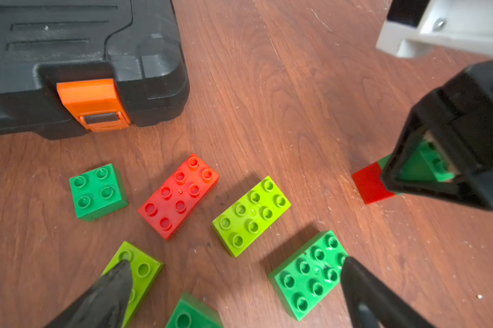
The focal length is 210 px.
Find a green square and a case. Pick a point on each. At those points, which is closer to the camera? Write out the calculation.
Green square: pixel (98, 191), depth ≈ 17.0 cm
Case: pixel (37, 31), depth ≈ 14.9 cm
Comparison: 14.9 < 17.0
Closer: case
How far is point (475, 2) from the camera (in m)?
0.128
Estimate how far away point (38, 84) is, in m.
0.141
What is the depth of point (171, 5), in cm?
19.9
